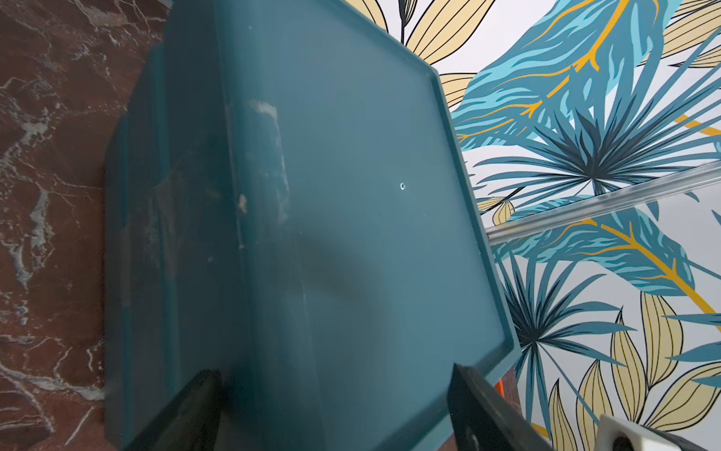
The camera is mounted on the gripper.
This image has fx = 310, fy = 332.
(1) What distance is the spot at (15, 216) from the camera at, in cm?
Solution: 20.0 centimetres.
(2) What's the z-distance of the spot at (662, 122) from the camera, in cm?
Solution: 58.3 centimetres.
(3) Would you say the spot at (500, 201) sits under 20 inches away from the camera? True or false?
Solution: False.
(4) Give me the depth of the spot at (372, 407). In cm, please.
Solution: 11.4 centimetres.
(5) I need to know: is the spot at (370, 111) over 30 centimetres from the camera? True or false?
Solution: False.
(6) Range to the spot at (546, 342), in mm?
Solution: 807 millimetres.
